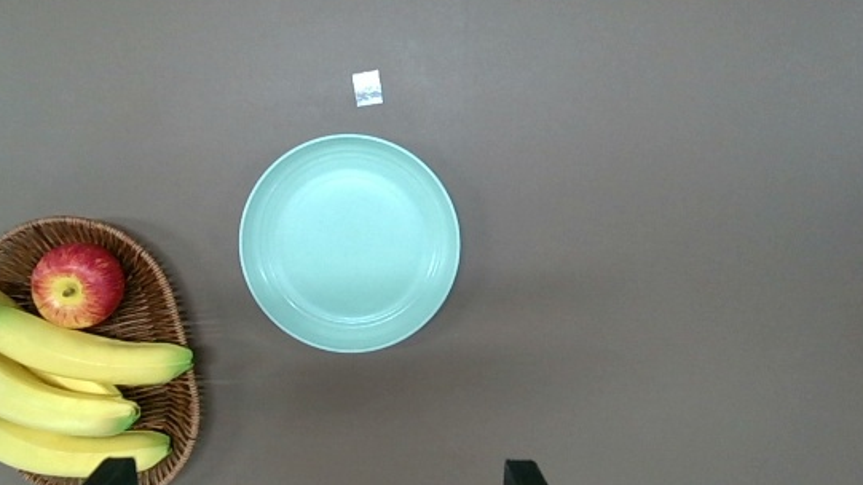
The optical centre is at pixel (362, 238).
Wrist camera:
Using the camera axes x right, y down, z forward, what are the x, y, z coordinates of the red-yellow apple in centimeters?
Answer:
(-24.1, 3.5, 52.5)
the fingertips are the origin. camera axes are x right, y down, z forward. where is the small pale scrap, in centimeters?
Answer:
(1.4, -20.5, 39.6)
